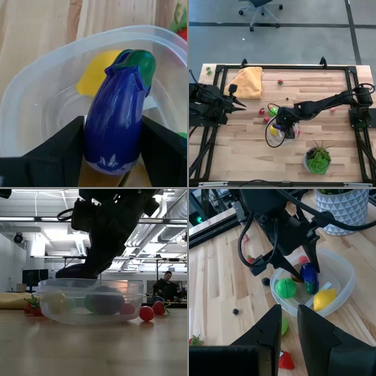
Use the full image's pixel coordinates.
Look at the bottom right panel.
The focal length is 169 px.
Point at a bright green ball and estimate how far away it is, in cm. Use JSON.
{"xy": [286, 287], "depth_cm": 37.4}
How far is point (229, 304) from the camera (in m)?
0.470
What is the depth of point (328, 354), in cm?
6.1
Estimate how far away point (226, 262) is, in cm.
58.3
